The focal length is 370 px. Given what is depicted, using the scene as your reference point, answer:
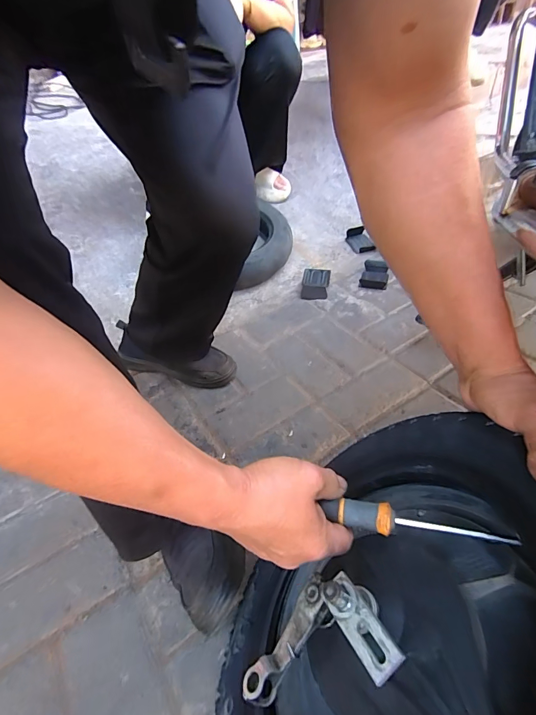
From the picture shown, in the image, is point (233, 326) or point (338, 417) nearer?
point (338, 417)

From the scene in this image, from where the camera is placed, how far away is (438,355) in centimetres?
76.1

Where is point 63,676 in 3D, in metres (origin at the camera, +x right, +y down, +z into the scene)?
(-0.230, 0.359, 0.419)

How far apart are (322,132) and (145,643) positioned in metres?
1.569

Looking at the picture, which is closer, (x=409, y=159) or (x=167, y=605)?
(x=409, y=159)

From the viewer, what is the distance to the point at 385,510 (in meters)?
0.301

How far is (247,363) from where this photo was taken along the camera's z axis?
797mm

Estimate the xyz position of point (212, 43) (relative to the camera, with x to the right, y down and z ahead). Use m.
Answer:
(-0.056, -0.316, 0.376)

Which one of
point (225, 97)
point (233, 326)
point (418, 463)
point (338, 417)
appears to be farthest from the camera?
point (233, 326)

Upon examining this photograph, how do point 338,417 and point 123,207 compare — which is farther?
point 123,207

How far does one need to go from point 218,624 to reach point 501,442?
319mm

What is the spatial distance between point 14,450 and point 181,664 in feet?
1.250

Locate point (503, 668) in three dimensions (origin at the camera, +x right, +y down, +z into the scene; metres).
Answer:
(0.160, 0.211, 0.253)

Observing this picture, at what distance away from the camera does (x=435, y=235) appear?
0.286 metres

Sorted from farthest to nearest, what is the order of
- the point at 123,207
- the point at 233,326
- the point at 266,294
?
1. the point at 123,207
2. the point at 266,294
3. the point at 233,326

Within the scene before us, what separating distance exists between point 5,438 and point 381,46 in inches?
12.14

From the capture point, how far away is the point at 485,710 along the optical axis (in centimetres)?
21.1

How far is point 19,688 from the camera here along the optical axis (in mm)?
414

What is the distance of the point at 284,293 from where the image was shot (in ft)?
3.188

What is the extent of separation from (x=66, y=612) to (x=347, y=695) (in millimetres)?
373

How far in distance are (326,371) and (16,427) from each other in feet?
2.046

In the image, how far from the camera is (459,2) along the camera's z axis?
0.209 meters

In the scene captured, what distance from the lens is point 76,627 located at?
0.453m
